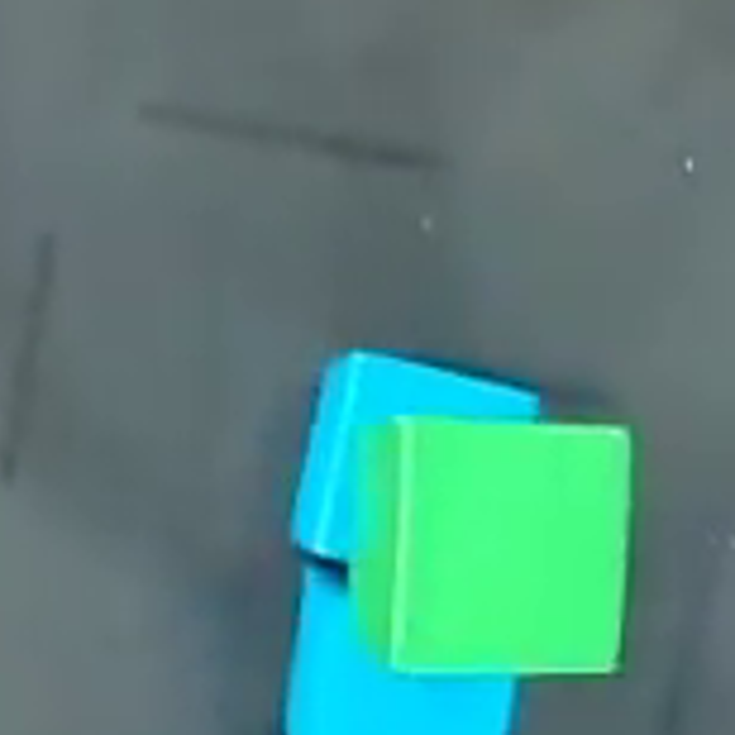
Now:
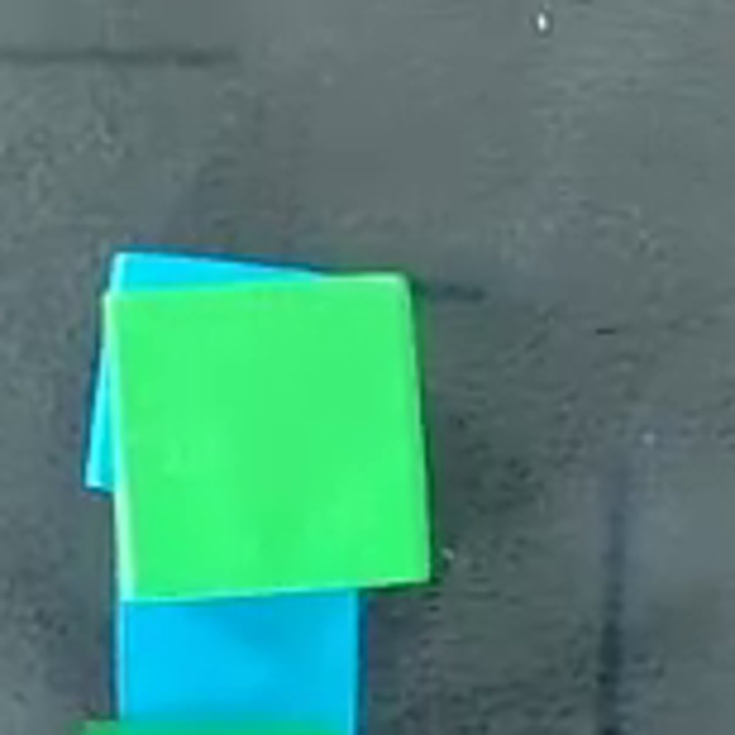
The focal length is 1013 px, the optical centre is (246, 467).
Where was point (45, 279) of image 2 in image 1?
[242, 343]
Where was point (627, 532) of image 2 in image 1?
[705, 616]
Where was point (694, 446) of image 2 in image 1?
out of view
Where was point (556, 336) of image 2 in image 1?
[670, 445]
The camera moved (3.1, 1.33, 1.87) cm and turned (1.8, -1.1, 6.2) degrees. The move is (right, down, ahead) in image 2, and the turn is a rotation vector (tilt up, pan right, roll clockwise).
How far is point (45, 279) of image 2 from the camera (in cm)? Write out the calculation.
Match in image 1: (242, 343)
Lens distortion: small
With the camera's turn undone = (242, 343) rotated by (-1.8, 1.1, -6.2) degrees = (250, 375)
Parallax in x = 250 - 45 = 205 px
Pixels from centre = 250 - 246 = 4 px
Depth = (focal length · move right - pixels from centre · move ahead) / parallax = (1013 · 3.1 - 4 · 1.87) / 205 = (3140.3 - 7.48) / 205 = 3132.82 / 205 = 15.3 cm
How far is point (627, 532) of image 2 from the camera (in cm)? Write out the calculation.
Match in image 1: (705, 616)
Lens distortion: too large to triangulate
Depth by eye ≈ 15.0 cm
